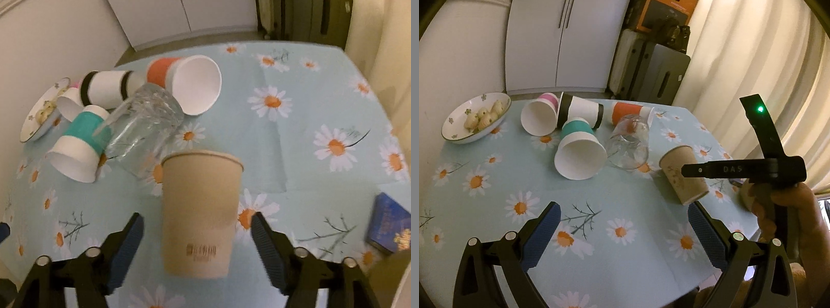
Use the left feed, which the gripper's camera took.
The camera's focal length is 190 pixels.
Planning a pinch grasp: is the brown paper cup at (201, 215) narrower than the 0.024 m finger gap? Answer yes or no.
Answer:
No.
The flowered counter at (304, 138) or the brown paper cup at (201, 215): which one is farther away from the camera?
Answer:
flowered counter
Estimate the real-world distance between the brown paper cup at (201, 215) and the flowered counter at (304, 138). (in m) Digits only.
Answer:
0.149
